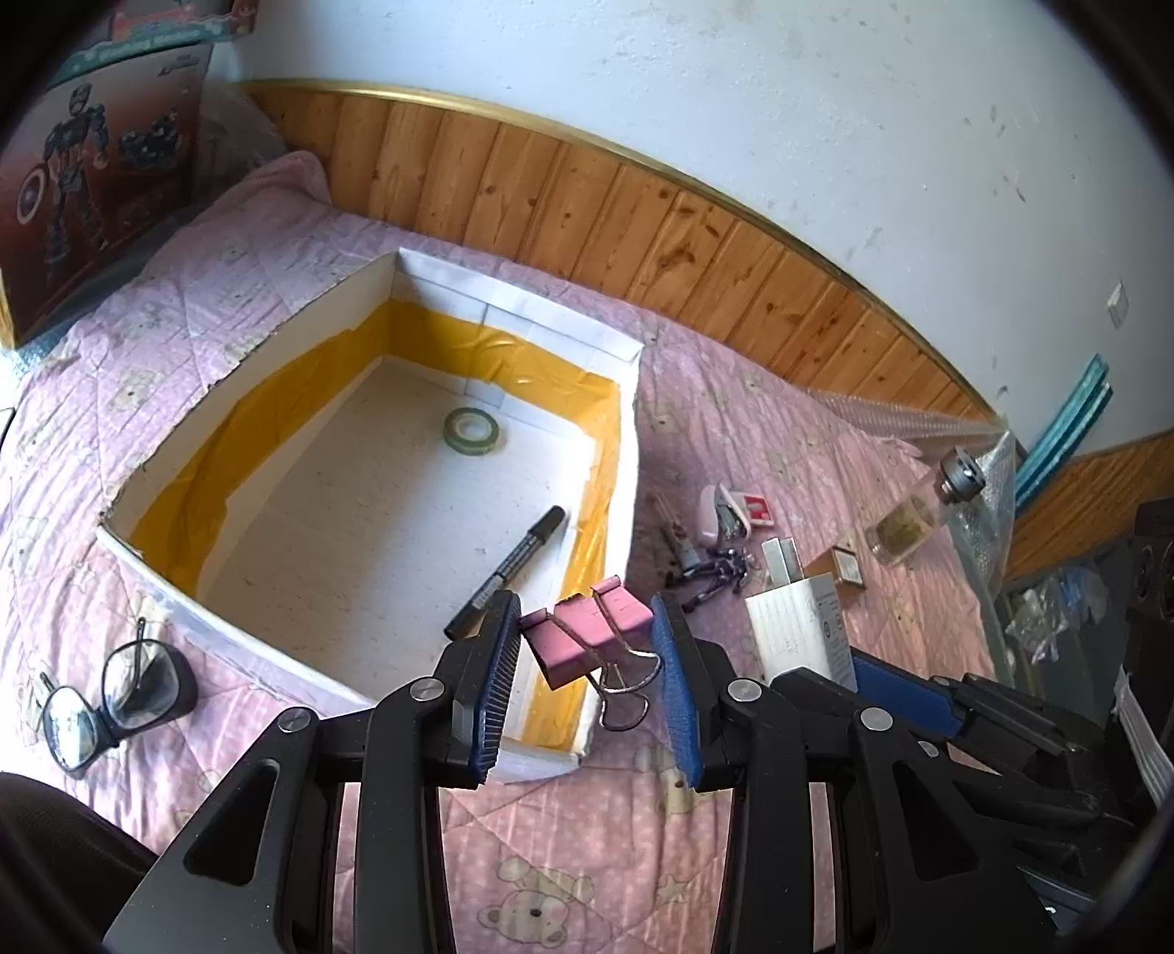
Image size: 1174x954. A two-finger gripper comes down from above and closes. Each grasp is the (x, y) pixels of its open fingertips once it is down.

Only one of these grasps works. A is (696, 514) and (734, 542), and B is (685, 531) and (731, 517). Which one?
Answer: B

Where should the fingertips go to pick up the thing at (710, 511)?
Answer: [[685, 507], [745, 550]]

